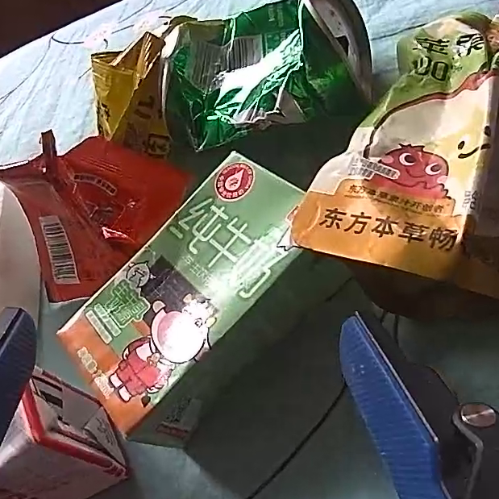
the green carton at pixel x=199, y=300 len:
3.0 inches
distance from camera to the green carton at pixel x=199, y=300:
5.4 inches
